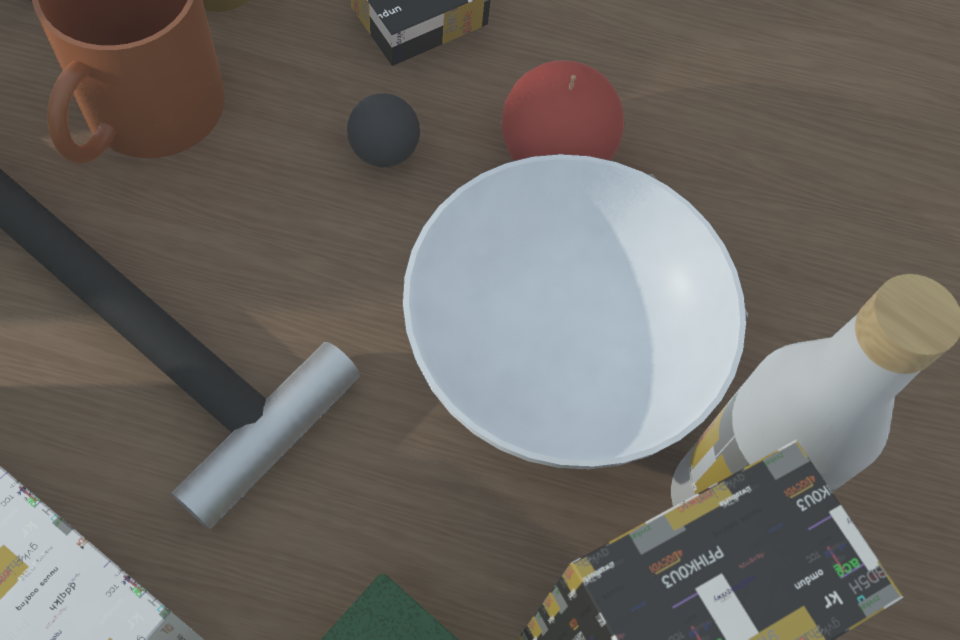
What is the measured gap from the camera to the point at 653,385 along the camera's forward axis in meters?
0.577

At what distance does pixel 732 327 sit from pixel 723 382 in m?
0.036

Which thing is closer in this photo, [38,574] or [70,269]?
[38,574]

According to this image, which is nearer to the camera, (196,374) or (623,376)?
(196,374)

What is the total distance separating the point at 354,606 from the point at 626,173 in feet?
0.888

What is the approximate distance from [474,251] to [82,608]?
278mm

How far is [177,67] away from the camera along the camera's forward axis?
1.872ft

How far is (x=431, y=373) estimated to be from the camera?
0.539 m

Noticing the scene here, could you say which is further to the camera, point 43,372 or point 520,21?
point 520,21

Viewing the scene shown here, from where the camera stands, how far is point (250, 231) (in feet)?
2.006

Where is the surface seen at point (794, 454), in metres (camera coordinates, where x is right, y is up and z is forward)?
(0.115, -0.049, 0.384)

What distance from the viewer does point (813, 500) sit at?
378mm

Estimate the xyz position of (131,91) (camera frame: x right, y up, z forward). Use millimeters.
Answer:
(-188, 123, 569)

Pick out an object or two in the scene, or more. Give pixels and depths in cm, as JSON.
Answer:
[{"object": "mug", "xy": [134, 80], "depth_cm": 56.2}, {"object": "hammer", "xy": [185, 362], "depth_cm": 54.8}]

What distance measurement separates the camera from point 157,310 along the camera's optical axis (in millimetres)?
563

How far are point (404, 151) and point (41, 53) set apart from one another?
0.791 feet

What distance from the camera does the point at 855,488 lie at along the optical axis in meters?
0.571

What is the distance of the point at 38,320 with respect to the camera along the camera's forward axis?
1.901 ft
